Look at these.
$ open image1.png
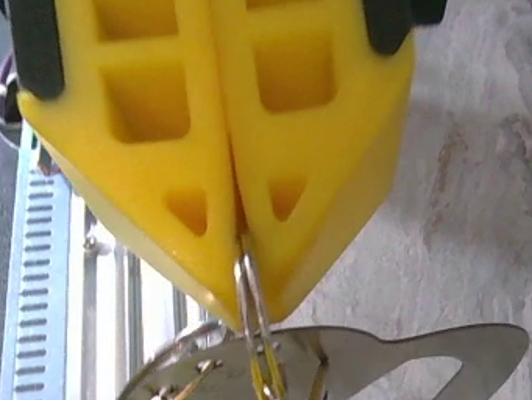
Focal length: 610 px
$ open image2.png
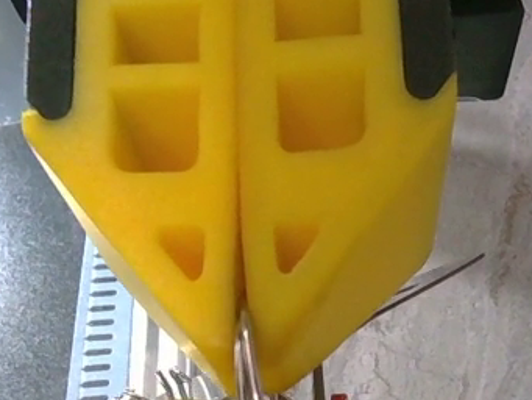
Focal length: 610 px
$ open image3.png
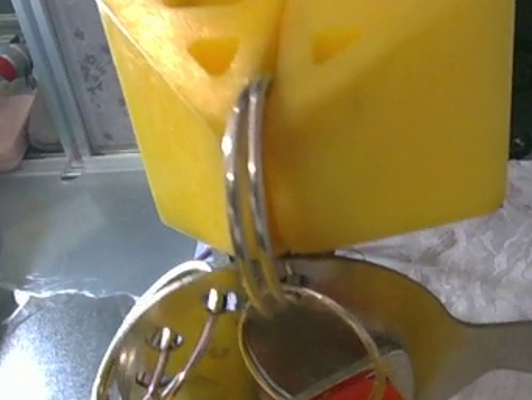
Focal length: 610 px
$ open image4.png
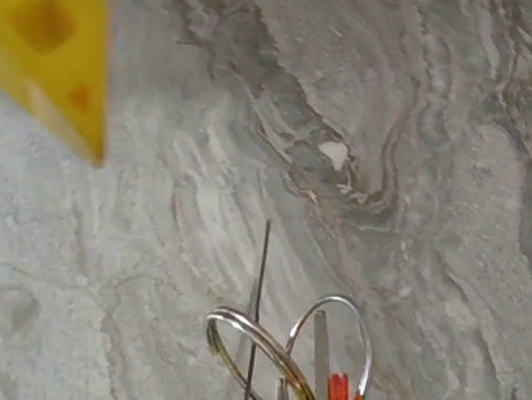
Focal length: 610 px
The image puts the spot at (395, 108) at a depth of 433 millimeters.
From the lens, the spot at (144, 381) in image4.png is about 332 millimeters away.
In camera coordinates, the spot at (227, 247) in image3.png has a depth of 68 millimeters.
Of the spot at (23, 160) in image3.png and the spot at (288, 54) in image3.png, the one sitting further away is the spot at (23, 160) in image3.png.
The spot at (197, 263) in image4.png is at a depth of 366 millimeters.
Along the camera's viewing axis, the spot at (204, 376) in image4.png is 337 millimeters out.
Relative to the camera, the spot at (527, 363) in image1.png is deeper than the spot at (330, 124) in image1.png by 323 millimeters.
